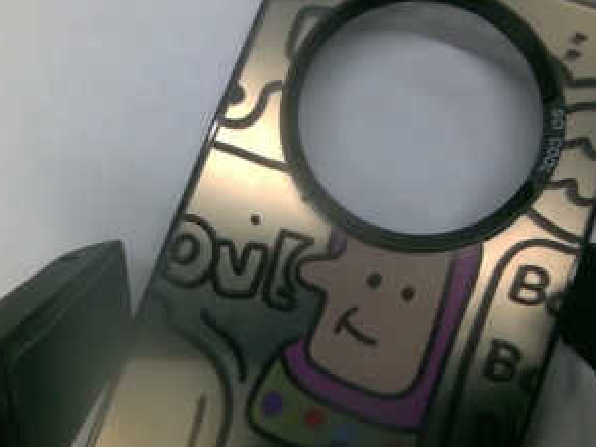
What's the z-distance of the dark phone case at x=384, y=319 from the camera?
Roughly 0.087 metres.
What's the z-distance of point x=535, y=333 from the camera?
Roughly 0.085 metres.
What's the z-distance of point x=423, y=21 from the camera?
Roughly 0.101 metres.
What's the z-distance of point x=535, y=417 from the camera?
Roughly 0.091 metres.
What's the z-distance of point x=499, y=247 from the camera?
Roughly 0.087 metres.
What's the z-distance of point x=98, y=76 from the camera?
Roughly 0.106 metres.
